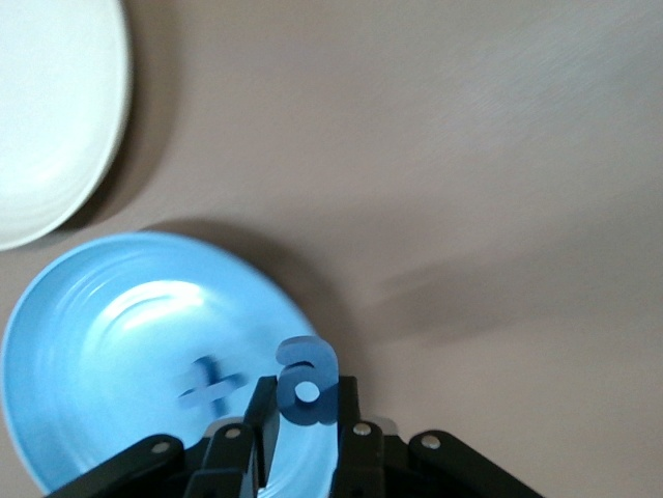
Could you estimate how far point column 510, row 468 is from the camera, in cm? The camera is 21.9cm from point column 510, row 468.
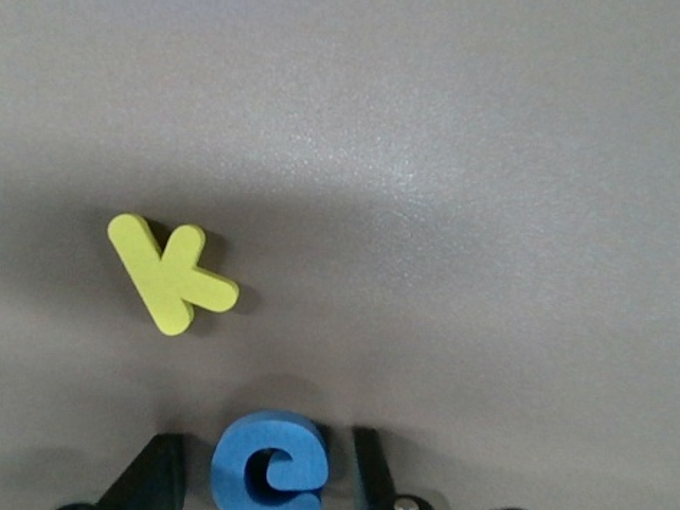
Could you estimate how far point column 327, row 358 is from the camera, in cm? The camera is 14.9cm from point column 327, row 358.
